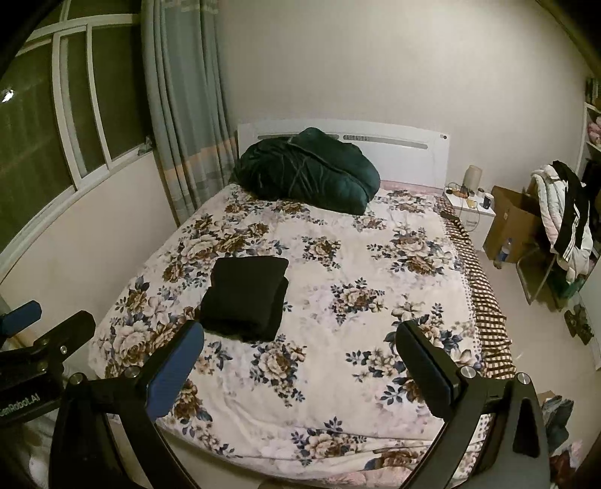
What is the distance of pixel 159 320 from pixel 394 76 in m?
2.04

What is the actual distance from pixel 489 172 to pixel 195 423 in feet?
7.89

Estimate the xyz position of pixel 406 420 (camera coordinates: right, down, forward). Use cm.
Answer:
(31.4, 48.5, 51.8)

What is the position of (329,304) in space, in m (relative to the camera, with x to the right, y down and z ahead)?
(0.109, 0.180, 0.866)

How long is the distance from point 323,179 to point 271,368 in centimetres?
104.2

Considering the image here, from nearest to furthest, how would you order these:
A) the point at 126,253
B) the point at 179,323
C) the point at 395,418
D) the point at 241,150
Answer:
the point at 395,418
the point at 179,323
the point at 126,253
the point at 241,150

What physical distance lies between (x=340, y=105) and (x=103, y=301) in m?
2.07

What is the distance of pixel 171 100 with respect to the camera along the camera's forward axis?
110.6 cm

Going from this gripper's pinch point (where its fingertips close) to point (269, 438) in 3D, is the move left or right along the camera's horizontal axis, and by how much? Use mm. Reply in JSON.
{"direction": "left", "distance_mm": 89}

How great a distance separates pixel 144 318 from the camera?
843 mm

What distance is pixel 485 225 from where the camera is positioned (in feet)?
4.39

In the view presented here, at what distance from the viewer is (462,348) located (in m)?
0.63

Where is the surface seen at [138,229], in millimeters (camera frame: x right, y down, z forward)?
(-1052, -171, 1267)

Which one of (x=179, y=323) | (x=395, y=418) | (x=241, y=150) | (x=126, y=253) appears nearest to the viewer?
(x=395, y=418)

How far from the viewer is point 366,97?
4.550 feet

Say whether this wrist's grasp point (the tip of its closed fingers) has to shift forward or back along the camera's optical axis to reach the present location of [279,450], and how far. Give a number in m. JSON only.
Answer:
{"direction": "forward", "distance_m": 0.371}

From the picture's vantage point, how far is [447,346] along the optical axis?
0.66 m

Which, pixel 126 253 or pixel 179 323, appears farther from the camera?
pixel 126 253

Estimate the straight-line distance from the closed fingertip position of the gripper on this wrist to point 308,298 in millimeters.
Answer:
770

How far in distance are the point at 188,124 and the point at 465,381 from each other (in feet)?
5.97

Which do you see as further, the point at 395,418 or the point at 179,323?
the point at 179,323

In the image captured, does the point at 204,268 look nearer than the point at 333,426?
No

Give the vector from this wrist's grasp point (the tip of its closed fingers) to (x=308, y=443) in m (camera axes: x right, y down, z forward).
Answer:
(0.022, 0.499, 0.387)

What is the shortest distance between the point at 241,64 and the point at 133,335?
2.02 meters

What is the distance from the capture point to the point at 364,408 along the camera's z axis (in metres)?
0.57

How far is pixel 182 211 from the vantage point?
155.3 cm

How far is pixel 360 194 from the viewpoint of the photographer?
1.29 meters
